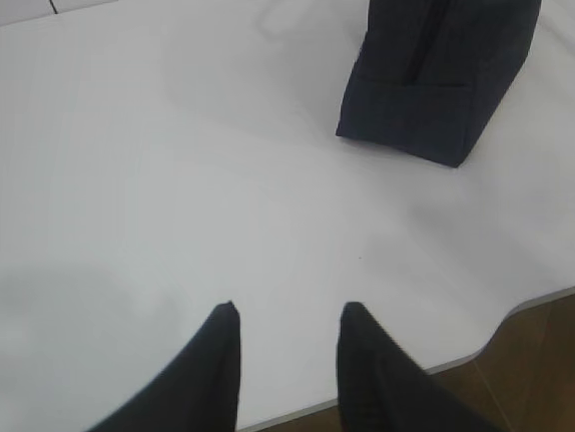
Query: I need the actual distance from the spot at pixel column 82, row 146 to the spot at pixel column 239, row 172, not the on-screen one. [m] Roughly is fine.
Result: It's about 0.16m.
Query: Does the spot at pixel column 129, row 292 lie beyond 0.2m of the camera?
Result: yes
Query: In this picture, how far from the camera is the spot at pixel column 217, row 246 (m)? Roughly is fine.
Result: Somewhere near 0.40m.
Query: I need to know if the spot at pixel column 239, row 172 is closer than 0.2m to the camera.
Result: no
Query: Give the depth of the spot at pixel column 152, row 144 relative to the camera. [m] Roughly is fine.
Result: About 0.47m from the camera.
